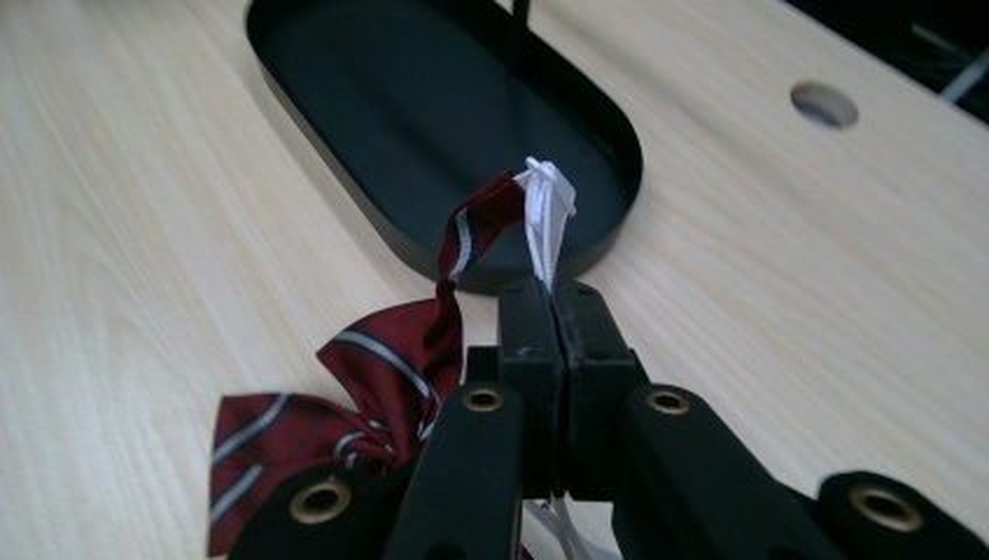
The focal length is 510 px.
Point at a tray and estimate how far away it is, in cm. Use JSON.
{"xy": [409, 106], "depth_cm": 32.5}
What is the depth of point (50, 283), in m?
0.248
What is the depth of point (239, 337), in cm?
24.1
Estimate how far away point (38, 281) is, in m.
0.249
